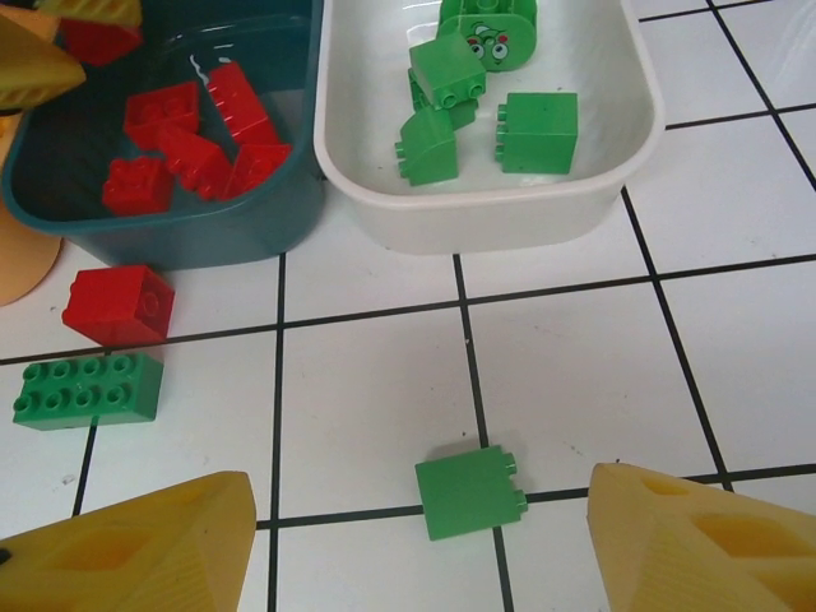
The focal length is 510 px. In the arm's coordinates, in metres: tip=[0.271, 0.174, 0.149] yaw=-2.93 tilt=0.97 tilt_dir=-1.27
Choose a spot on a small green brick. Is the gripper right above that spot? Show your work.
Small green brick: at (468, 490)
Where the gripper would land: (460, 547)
Offset right in the image: about 0.005 m
Offset up in the image: about 0.022 m
Image right, in the arm's axes = (cos(yaw), sin(yaw)) = (cos(-2.93), sin(-2.93)) = (-0.978, -0.210)
Image up, in the arm's axes = (-sin(yaw), cos(yaw)) = (0.210, -0.978)
Move = offset right * image right + offset up * image up = 0.005 * (-0.978, -0.210) + 0.022 * (0.210, -0.978) = (0.000, -0.023) m
New position = tip + move = (0.271, 0.174) + (0.000, -0.023) = (0.271, 0.151) m
Length of the move = sqrt(0.000^2 + (-0.023)^2) = 0.023 m
Lined up (within 0.02 m)? 0.023 >= 0.02, so no
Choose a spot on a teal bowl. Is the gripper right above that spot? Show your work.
Teal bowl: at (167, 236)
Where the gripper would land: (460, 547)
Offset right in the image: about -0.133 m
Offset up in the image: about 0.138 m
Image right, in the arm's axes = (cos(yaw), sin(yaw)) = (cos(-2.93), sin(-2.93)) = (-0.978, -0.210)
Image up, in the arm's axes = (-sin(yaw), cos(yaw)) = (0.210, -0.978)
Move = offset right * image right + offset up * image up = -0.133 * (-0.978, -0.210) + 0.138 * (0.210, -0.978) = (0.159, -0.107) m
New position = tip + move = (0.271, 0.174) + (0.159, -0.107) = (0.430, 0.067) m
Length of the move = sqrt(0.159^2 + (-0.107)^2) = 0.192 m
Lined up (within 0.02 m)? 0.192 >= 0.02, so no
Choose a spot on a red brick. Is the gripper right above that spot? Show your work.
Red brick: at (119, 304)
Where the gripper would land: (460, 547)
Offset right in the image: about -0.166 m
Offset up in the image: about 0.113 m
Image right, in the arm's axes = (cos(yaw), sin(yaw)) = (cos(-2.93), sin(-2.93)) = (-0.978, -0.210)
Image up, in the arm's axes = (-sin(yaw), cos(yaw)) = (0.210, -0.978)
Move = offset right * image right + offset up * image up = -0.166 * (-0.978, -0.210) + 0.113 * (0.210, -0.978) = (0.186, -0.076) m
New position = tip + move = (0.271, 0.174) + (0.186, -0.076) = (0.457, 0.098) m
Length of the move = sqrt(0.186^2 + (-0.076)^2) = 0.201 m
Lined up (within 0.02 m)? 0.201 >= 0.02, so no
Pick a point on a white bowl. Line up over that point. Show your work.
White bowl: at (511, 211)
Where the gripper would land: (460, 547)
Offset right in the image: about 0.033 m
Offset up in the image: about 0.132 m
Image right, in the arm's axes = (cos(yaw), sin(yaw)) = (cos(-2.93), sin(-2.93)) = (-0.978, -0.210)
Image up, in the arm's axes = (-sin(yaw), cos(yaw)) = (0.210, -0.978)
Move = offset right * image right + offset up * image up = 0.033 * (-0.978, -0.210) + 0.132 * (0.210, -0.978) = (-0.005, -0.136) m
New position = tip + move = (0.271, 0.174) + (-0.005, -0.136) = (0.266, 0.038) m
Length of the move = sqrt((-0.005)^2 + (-0.136)^2) = 0.136 m
Lined up to begin with (within 0.02 m)? 0.136 >= 0.02, so no
